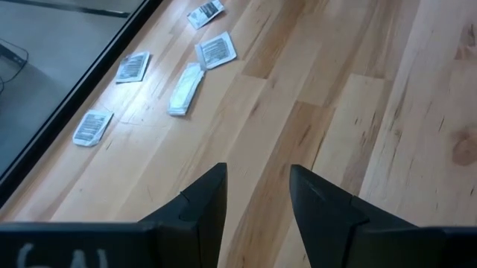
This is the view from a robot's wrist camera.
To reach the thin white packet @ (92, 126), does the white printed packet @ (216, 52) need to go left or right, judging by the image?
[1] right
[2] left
2
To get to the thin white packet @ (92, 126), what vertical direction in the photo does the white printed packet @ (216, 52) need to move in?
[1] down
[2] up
1
